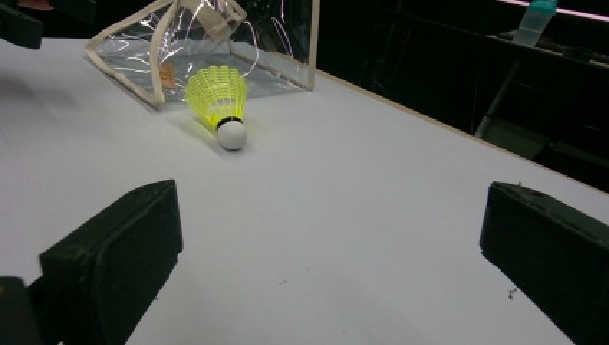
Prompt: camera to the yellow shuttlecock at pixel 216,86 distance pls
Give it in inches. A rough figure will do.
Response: 12

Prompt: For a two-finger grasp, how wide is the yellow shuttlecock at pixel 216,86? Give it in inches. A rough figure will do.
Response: 2

